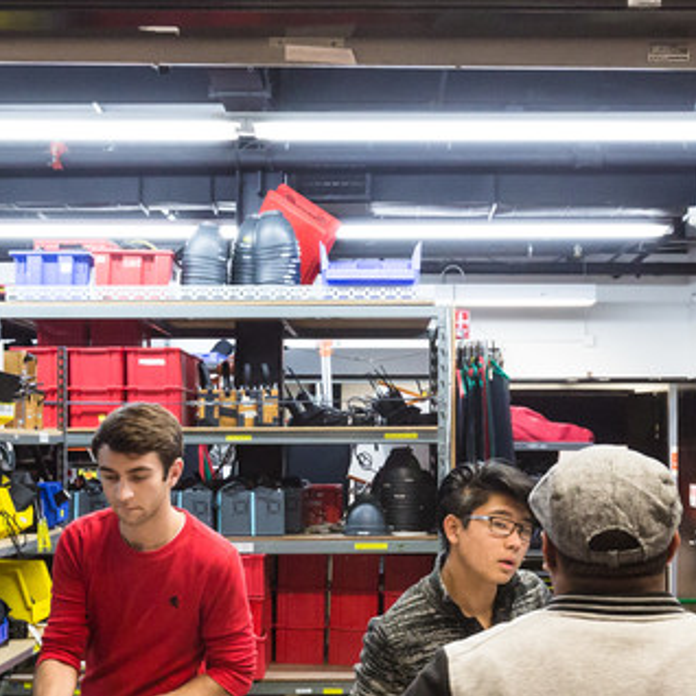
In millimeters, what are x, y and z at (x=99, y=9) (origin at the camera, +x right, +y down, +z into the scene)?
(-447, -599, 1834)

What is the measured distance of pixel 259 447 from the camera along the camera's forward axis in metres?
6.00

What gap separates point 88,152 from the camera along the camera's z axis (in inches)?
343

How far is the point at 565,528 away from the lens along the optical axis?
1.33 meters

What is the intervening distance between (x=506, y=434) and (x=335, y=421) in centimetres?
98

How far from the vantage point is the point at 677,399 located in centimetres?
1191

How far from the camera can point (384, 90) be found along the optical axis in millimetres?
7572

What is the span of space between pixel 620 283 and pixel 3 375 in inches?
340

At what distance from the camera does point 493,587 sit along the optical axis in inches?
106

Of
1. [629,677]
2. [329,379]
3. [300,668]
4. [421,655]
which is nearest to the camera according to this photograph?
[629,677]

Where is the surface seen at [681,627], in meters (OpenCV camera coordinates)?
(0.44, 0.37, 1.27)

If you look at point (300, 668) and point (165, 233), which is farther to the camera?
point (165, 233)

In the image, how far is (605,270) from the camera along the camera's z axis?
38.2ft

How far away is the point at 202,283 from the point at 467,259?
19.9 feet

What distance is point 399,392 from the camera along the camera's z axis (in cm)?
593

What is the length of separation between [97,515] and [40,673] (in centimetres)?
52

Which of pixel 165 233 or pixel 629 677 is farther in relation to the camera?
pixel 165 233

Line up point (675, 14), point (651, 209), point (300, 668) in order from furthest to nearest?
point (651, 209) → point (300, 668) → point (675, 14)

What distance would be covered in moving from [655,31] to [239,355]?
4447 millimetres

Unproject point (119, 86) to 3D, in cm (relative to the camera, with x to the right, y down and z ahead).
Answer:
(-165, -185, 727)

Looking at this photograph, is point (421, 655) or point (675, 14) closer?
point (675, 14)

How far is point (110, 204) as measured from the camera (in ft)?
29.2

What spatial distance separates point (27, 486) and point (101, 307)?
44.3 inches
